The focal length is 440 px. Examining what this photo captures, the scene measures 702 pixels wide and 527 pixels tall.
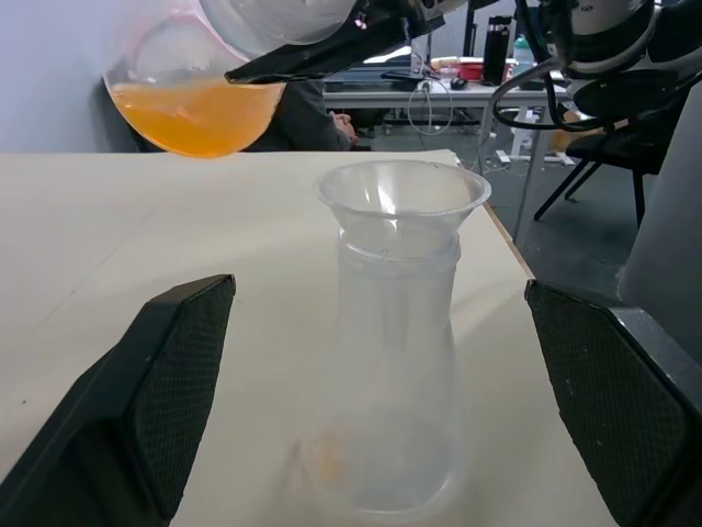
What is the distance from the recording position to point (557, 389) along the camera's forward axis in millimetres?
87

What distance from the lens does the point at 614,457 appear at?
68mm

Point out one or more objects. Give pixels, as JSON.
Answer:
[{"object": "bottle", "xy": [394, 406]}, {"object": "funnel", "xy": [403, 202]}, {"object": "orange liquid", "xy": [197, 115]}, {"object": "chair", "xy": [613, 136]}]

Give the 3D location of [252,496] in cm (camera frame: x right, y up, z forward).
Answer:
(-4.2, -10.0, 18.3)

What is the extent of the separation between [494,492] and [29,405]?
24.0cm

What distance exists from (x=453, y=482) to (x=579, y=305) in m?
0.140

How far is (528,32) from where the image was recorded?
27.9 cm

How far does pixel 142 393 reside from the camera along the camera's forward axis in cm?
5.9

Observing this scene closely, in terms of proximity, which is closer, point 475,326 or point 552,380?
point 552,380

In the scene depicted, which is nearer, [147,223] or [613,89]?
[613,89]

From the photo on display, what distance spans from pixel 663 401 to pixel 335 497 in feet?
0.508

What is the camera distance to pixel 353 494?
0.184 m

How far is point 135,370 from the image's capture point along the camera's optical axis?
0.061 metres

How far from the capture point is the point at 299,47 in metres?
0.185

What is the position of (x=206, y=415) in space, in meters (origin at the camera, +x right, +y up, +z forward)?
(-0.028, -0.029, 0.083)

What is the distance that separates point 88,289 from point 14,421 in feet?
0.416

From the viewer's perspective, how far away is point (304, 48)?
0.185m

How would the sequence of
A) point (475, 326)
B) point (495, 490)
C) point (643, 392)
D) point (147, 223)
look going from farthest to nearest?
point (147, 223), point (475, 326), point (495, 490), point (643, 392)
